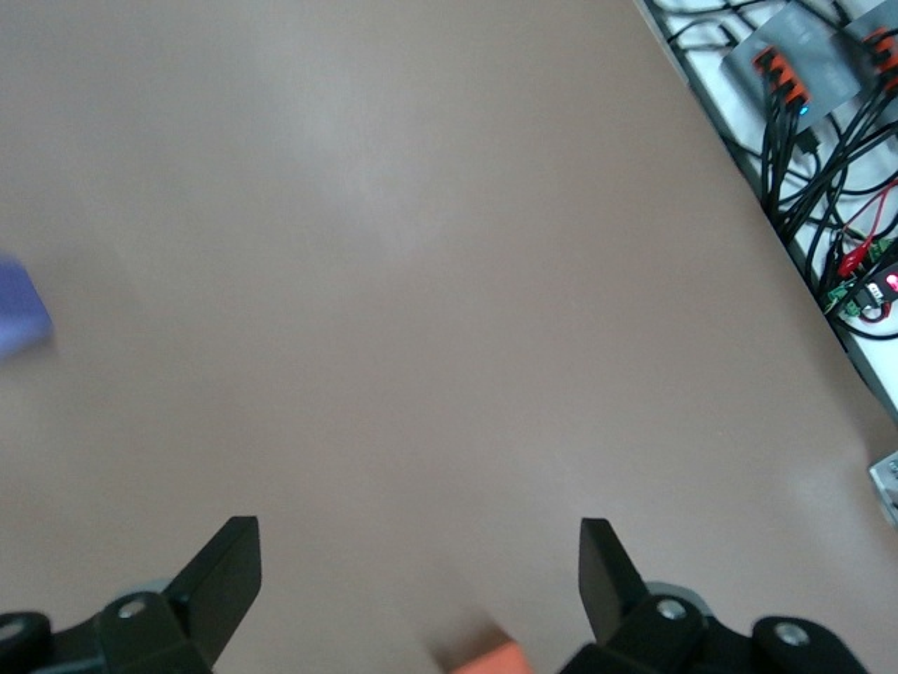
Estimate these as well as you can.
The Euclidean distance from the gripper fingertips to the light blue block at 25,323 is 442 millimetres.
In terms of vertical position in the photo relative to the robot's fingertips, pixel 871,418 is further up.
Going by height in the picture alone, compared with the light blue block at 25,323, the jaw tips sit lower.
